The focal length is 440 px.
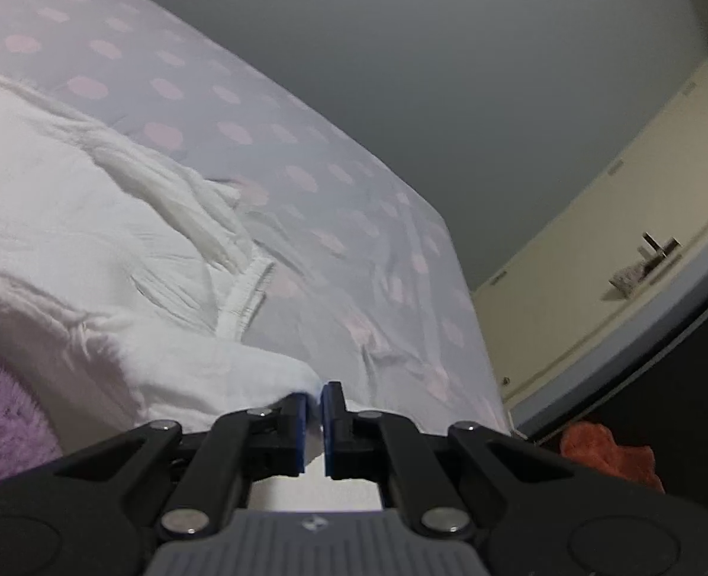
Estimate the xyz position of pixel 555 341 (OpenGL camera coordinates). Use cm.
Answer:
(88.0, -23.1, -177.6)

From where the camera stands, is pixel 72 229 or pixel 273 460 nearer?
pixel 273 460

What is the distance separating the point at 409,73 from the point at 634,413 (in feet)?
5.604

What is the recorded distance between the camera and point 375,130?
2.009 meters

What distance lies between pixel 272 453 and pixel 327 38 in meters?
2.059

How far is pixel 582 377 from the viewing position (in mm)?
1555

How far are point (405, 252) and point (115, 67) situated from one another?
666mm

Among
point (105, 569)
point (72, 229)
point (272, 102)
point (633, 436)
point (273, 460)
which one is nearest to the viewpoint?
point (105, 569)

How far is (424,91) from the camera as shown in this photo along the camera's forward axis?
1.911 metres

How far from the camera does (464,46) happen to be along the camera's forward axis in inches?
70.38

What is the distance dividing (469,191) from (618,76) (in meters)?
1.042

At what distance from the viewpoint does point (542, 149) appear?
2.021 metres

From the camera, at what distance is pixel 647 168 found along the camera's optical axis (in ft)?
5.737

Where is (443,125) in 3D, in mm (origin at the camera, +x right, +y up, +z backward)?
(436, 773, -1993)

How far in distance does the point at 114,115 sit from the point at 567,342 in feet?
5.852

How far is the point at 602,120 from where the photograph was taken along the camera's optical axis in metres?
1.897

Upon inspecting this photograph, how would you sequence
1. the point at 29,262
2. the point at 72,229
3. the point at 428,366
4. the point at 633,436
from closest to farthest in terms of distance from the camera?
the point at 29,262
the point at 72,229
the point at 428,366
the point at 633,436

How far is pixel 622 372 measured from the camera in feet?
4.868

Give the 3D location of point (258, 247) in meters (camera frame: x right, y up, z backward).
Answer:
(-0.119, 0.051, -0.547)

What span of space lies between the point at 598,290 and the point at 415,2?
150.0 cm

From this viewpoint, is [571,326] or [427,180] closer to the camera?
[571,326]

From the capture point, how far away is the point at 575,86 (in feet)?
6.014

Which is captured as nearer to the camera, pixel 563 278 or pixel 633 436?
pixel 633 436
